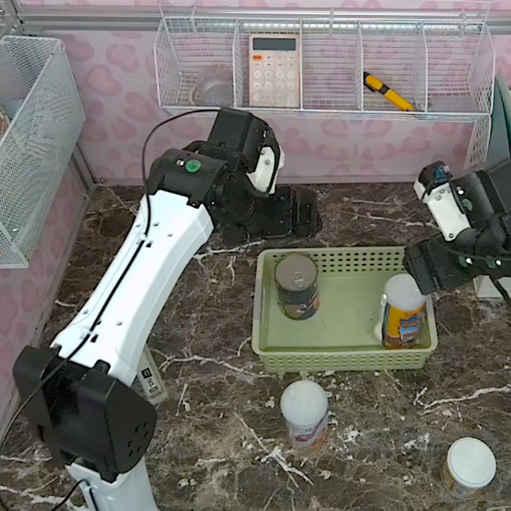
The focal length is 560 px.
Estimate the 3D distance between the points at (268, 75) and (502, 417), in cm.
68.9
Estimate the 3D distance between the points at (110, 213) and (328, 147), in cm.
48.6
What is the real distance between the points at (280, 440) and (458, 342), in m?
0.349
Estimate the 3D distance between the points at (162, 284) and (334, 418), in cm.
48.3
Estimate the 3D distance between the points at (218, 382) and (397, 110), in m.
0.562
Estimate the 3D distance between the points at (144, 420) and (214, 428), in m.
0.405
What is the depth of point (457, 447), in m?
0.795
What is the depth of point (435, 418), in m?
0.895
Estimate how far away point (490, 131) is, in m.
0.950
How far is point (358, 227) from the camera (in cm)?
115.4
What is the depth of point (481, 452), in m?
0.793
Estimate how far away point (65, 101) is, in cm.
96.1
